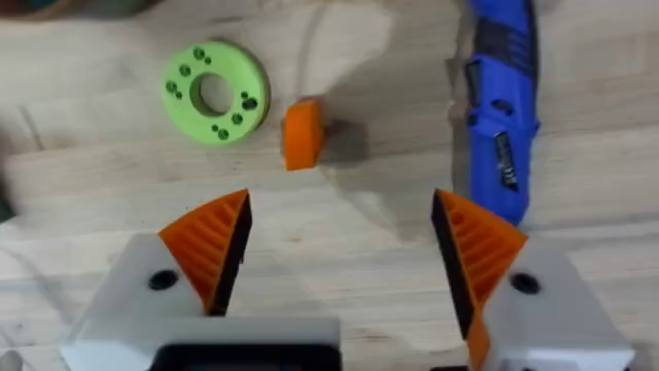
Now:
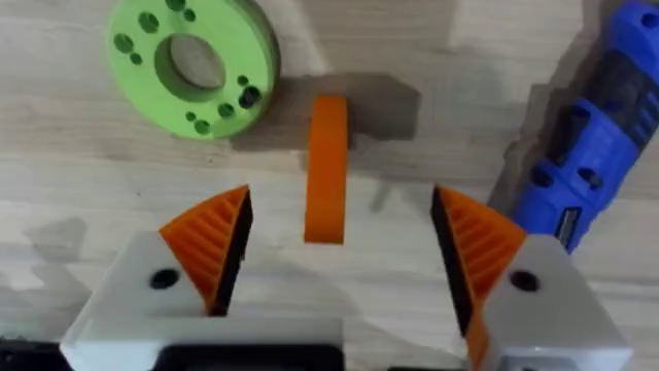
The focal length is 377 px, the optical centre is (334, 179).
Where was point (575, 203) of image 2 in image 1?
[501, 130]
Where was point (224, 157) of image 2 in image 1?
[244, 163]
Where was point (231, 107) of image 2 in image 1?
[240, 117]
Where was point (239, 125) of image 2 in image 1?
[246, 127]
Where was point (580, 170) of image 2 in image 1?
[492, 103]
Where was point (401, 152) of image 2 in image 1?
[369, 133]
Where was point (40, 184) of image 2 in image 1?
[120, 214]
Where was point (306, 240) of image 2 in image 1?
[289, 170]
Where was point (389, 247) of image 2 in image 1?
[386, 223]
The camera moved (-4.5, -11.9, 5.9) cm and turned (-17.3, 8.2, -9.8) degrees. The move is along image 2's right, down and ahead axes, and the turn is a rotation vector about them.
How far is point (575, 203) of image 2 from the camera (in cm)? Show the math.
Same point in image 1: (501, 130)
Lens distortion: small
With the camera's turn undone = (501, 130) rotated by (17.3, -8.2, 9.8) degrees = (466, 39)
Shift in y = 39 - 203 = -164 px
Pixels from centre = 39 - 179 = -140 px
Depth = (focal length * move down - pixels from centre * move ahead) / shift = (377 * (-11.9) - (-140) * 5.9) / (-164) = (-4486.3 - (-826)) / (-164) = -3660.3 / (-164) = 22.3 cm
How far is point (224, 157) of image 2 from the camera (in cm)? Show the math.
Same point in image 1: (244, 163)
Lens distortion: small
With the camera's turn undone = (244, 163) rotated by (17.3, -8.2, 9.8) degrees = (191, 18)
Shift in y = 18 - 157 = -139 px
Pixels from centre = 18 - 179 = -161 px
Depth = (focal length * move down - pixels from centre * move ahead) / shift = (377 * (-11.9) - (-161) * 5.9) / (-139) = (-4486.3 - (-949.9)) / (-139) = -3536.4 / (-139) = 25.4 cm
